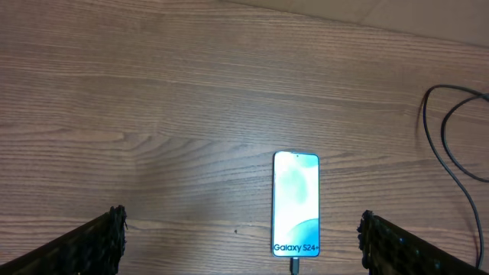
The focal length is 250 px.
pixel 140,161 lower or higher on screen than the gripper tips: higher
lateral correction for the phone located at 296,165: right
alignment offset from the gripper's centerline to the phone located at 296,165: 3.2 inches to the right and 5.5 inches down
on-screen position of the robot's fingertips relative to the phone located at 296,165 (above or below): below
